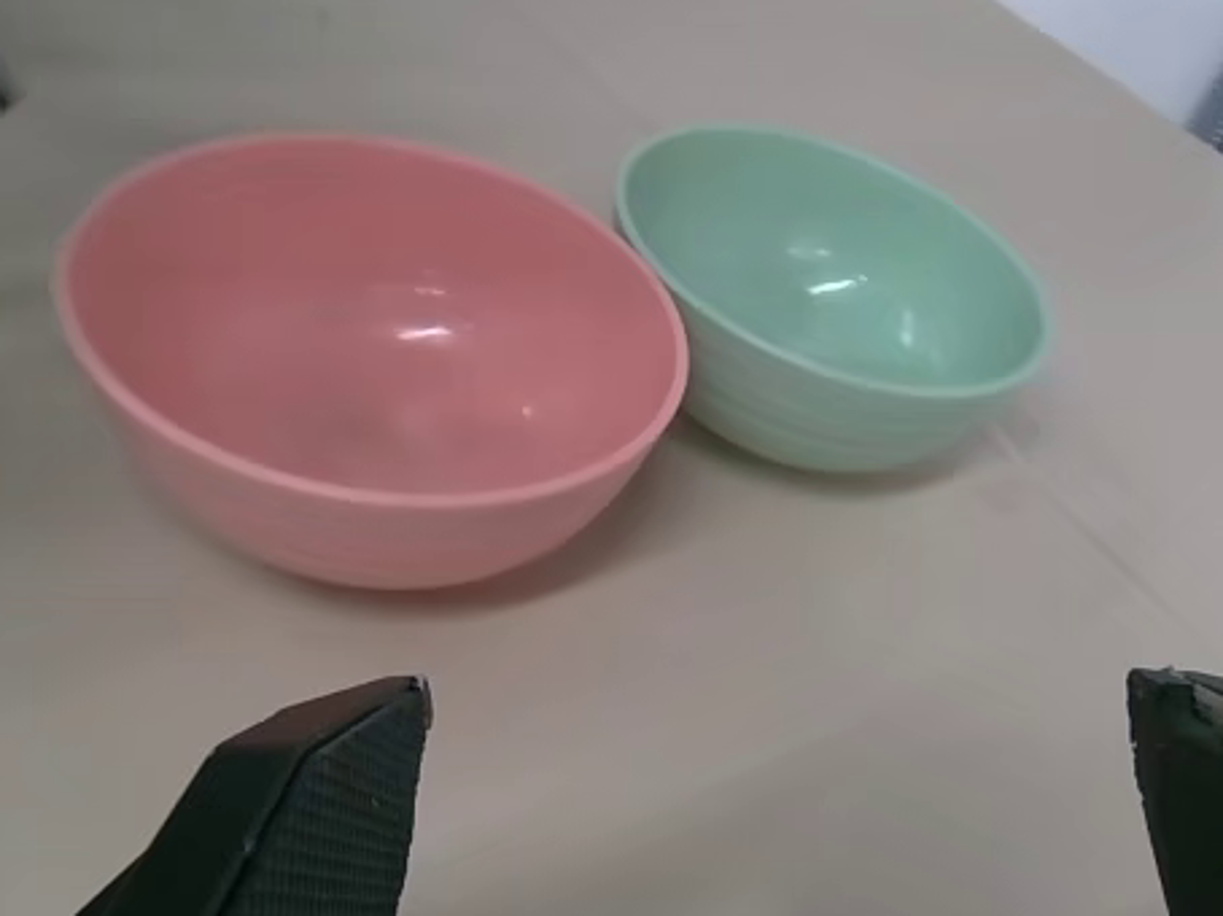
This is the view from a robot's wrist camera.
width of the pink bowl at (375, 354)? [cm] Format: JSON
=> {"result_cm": 12.8}
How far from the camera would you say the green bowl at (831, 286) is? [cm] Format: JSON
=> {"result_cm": 37.8}
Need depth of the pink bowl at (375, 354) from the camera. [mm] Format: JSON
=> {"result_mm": 296}
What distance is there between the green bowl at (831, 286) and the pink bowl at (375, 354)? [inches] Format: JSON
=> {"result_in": 6.6}
